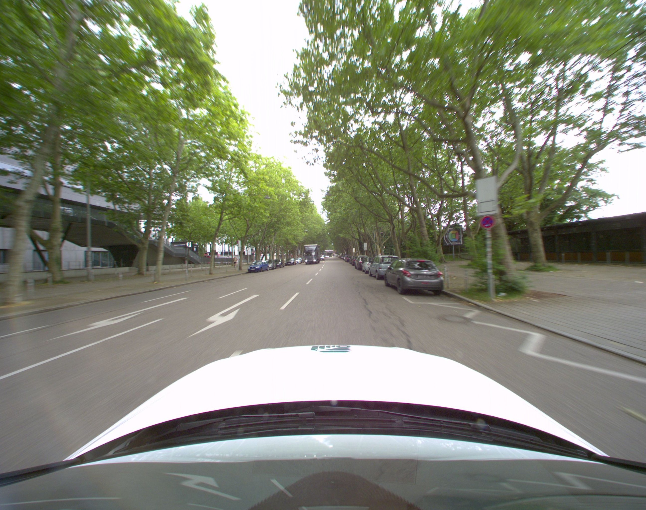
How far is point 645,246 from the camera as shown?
15.4m

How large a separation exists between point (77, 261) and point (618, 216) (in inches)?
2328

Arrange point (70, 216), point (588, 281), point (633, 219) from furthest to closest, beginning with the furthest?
point (70, 216) → point (633, 219) → point (588, 281)

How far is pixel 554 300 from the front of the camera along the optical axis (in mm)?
7110

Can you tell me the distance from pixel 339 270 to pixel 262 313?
18414 mm

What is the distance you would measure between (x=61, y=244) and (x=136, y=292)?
10071 mm

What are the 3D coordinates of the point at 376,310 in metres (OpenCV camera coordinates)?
(1.32, 1.52, 6.52)

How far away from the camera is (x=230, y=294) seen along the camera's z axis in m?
10.0

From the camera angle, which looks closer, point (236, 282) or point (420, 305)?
point (420, 305)

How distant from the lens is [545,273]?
13596mm

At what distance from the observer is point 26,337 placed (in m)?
5.16

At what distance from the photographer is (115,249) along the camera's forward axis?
33.3m

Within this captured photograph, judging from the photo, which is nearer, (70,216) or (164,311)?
(164,311)

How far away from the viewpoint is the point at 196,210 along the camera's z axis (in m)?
32.8

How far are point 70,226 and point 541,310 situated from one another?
36968mm

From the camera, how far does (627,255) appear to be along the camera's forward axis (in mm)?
17626

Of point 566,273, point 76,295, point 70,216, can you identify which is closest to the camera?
point 76,295

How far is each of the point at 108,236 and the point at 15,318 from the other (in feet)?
89.6

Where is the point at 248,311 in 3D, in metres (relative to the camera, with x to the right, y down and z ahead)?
(-2.14, 1.57, 6.57)

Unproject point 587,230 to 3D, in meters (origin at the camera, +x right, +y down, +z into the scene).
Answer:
(20.48, -1.81, 19.03)

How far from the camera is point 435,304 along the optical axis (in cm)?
772

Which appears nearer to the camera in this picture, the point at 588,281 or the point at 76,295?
the point at 588,281

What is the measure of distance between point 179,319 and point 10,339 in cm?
310
